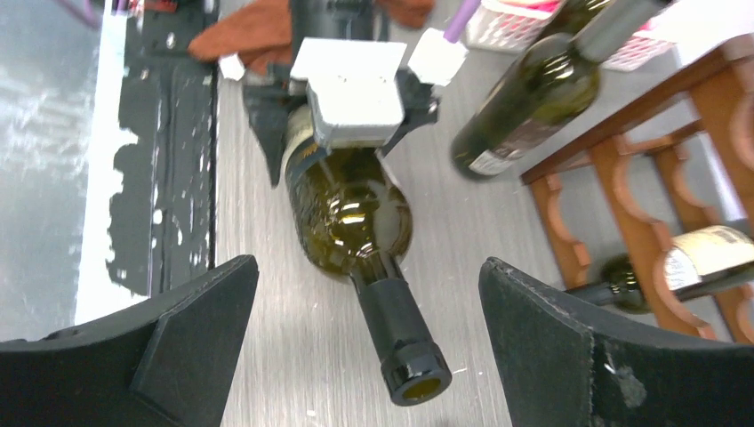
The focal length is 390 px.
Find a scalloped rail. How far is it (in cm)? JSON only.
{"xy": [569, 248], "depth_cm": 45.6}
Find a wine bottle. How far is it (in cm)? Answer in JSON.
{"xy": [710, 255], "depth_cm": 42.8}
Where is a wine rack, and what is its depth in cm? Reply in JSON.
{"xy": [716, 80], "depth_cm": 27.3}
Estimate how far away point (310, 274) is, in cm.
43.7
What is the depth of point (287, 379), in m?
0.406
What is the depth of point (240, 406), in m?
0.393
